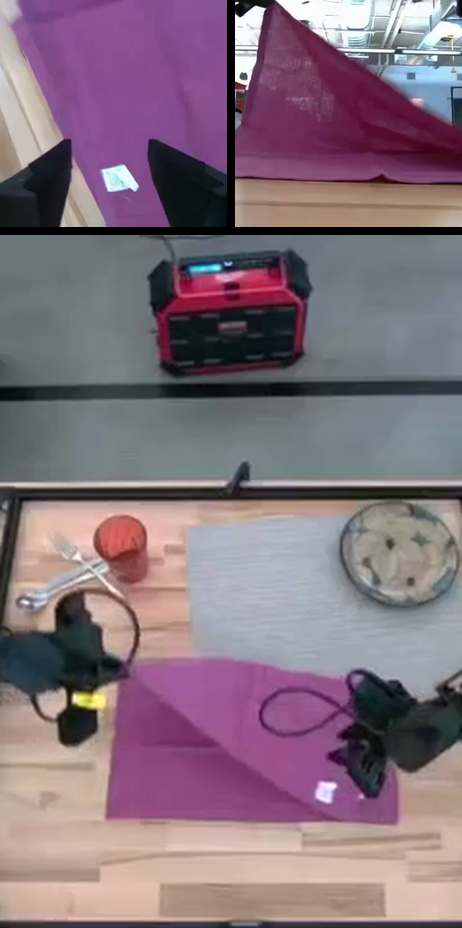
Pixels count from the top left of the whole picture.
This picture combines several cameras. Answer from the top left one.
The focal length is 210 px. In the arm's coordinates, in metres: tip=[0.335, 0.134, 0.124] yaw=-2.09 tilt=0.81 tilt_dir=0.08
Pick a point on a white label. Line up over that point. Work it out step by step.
White label: at (118, 178)
Spot straight below the gripper: (164, 161)
Gap right in the picture ≈ -0.052 m
Gap up in the picture ≈ -0.018 m
Picture right, in the arm's axes = (cos(yaw), sin(yaw)) = (cos(-2.09), sin(-2.09)) = (-0.496, -0.868)
Picture up, in the arm's axes = (-sin(yaw), cos(yaw)) = (0.868, -0.496)
Move = gap right · picture right + gap up · picture up = -0.052 · (-0.496, -0.868) + (-0.018) · (0.868, -0.496) = (0.010, 0.054) m
Target = tip + move = (0.335, 0.134) + (0.010, 0.054) = (0.345, 0.188) m
Length of the move = √(0.010² + 0.054²) = 0.055 m
Lined up before moving (within 0.02 m)? 0.055 ≥ 0.02, so no
